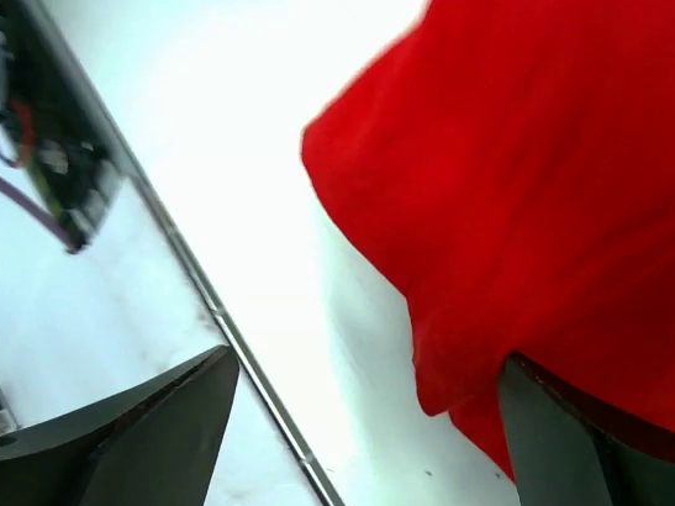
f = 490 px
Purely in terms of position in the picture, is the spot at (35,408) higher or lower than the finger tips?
Lower.

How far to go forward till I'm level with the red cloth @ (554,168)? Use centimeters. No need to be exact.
Around 3 centimeters.

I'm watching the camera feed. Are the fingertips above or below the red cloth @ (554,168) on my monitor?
Below.

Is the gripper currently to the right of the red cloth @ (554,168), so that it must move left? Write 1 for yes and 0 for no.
0

